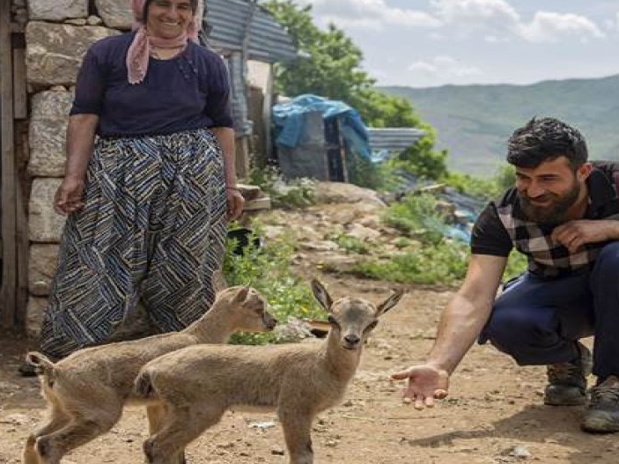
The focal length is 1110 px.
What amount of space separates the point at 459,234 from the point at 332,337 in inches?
434

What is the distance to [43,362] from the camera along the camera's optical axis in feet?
12.7

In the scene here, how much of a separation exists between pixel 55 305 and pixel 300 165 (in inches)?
527

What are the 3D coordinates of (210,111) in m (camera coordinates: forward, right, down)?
(6.04, -0.53, -0.65)

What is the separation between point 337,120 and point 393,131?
28.1ft

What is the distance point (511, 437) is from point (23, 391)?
269 centimetres

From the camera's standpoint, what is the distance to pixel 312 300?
8.40 meters

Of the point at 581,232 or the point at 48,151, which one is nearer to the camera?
the point at 581,232

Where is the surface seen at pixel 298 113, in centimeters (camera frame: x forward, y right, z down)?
(1906, -19, -204)

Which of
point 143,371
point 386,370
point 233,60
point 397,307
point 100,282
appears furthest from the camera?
point 233,60

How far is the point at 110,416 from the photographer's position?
3893 mm

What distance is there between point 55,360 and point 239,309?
1805mm

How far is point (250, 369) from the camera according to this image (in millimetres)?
3889

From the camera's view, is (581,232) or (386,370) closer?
(581,232)

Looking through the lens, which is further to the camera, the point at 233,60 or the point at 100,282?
the point at 233,60

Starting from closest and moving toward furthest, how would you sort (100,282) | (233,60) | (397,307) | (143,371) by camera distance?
(143,371), (100,282), (397,307), (233,60)

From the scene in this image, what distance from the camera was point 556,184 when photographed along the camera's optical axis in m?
4.87

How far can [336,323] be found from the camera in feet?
12.3

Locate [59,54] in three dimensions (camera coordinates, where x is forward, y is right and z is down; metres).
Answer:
(7.00, -1.57, -1.11)

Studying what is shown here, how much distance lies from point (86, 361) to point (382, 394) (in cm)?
250

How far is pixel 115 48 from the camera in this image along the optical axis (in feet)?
18.9

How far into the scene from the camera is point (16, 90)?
7466 mm

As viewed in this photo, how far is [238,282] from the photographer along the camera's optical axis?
7497mm
